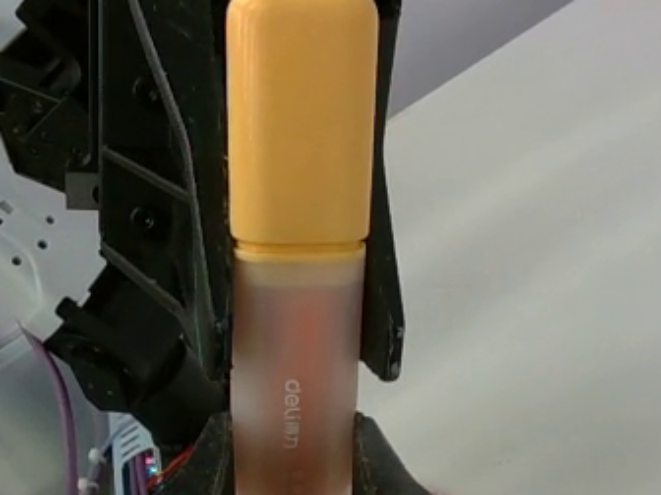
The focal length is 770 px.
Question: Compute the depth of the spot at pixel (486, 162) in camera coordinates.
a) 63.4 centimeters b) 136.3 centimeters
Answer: a

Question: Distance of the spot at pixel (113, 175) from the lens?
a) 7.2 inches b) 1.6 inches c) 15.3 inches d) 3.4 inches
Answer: a

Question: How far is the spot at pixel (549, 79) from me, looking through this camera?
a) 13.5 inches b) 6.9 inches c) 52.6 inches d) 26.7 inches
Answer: d

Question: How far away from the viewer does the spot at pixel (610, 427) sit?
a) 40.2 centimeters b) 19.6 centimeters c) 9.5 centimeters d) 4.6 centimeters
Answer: a

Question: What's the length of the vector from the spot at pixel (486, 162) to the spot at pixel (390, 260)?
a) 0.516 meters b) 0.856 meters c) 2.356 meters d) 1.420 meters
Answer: a

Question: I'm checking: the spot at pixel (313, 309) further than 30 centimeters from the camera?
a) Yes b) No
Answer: b

